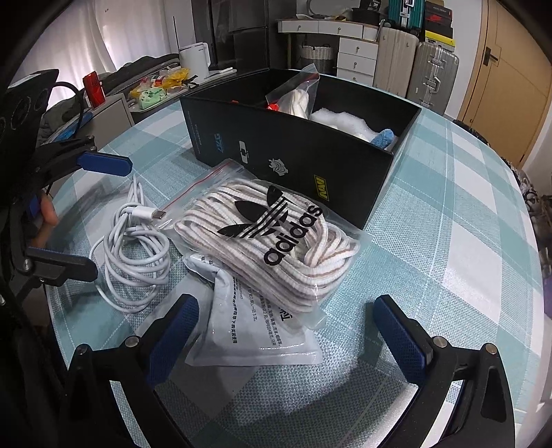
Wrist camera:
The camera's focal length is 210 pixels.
**Question:** Need depth of the point at <213, 154> from the camera. (in m) Roughly is fine.
**Answer:** 0.17m

**Question:** What distance is the flat white packet at <255, 338> from the camera at? (in m) Roughly is fine.
**Answer:** 0.09m

**Question:** At what distance from the camera does the black box at <311, 152> appear? (in m) Roughly is fine.
**Answer:** 0.11m

